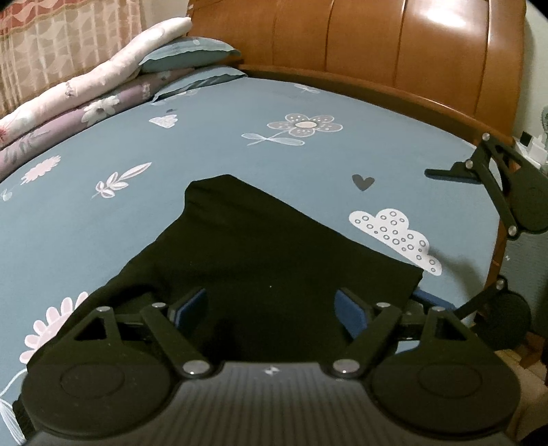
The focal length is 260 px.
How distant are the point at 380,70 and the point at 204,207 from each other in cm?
68.8

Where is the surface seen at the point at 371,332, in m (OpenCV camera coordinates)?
(0.035, 0.036, 0.081)

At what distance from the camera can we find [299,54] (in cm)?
77.7

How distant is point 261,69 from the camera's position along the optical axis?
0.92 m

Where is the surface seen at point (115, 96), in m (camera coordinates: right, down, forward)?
(-0.586, -0.509, 0.731)

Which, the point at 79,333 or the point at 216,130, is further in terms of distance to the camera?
the point at 216,130

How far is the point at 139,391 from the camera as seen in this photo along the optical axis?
0.04 meters

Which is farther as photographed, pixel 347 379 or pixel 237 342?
pixel 237 342

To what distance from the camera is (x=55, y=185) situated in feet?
1.32

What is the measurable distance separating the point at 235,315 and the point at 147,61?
968 mm

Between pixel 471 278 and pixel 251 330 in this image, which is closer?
pixel 251 330

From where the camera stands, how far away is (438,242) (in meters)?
0.27

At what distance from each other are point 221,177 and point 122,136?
1.401 ft

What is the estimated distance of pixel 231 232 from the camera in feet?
0.88

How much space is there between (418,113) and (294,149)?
0.44 m

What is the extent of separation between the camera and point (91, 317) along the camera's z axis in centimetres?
7.8

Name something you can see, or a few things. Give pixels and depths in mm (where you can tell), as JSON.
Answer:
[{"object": "black garment", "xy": [261, 254], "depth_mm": 248}, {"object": "wooden headboard", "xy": [376, 45], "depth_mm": 569}, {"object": "blue patterned bed sheet", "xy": [239, 103], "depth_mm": 673}, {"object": "nightstand", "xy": [520, 148]}, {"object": "patterned curtain", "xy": [68, 37]}]

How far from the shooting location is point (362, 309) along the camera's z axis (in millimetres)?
113
